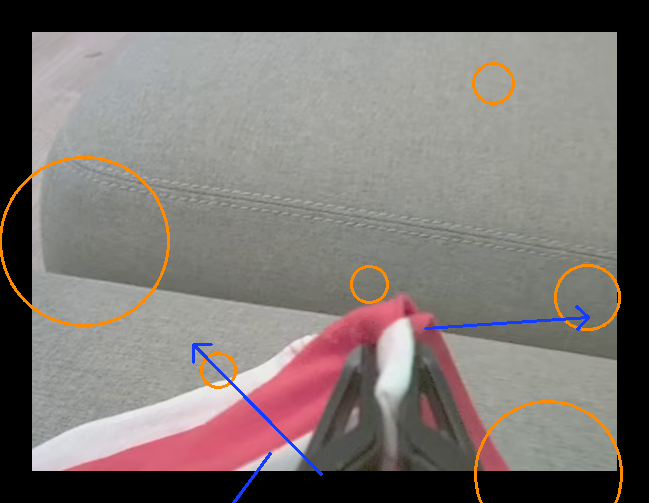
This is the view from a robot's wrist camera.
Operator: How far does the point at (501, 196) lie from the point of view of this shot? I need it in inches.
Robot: 13.1
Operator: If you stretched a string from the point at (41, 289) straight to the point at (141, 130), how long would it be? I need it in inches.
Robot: 6.1
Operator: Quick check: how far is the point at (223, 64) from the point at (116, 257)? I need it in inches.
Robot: 6.0
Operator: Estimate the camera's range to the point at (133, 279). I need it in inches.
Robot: 14.8
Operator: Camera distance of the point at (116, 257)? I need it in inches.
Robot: 14.8
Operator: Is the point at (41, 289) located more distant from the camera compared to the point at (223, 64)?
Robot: No.
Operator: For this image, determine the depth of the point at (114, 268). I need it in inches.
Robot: 14.9
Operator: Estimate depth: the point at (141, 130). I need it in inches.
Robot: 14.9
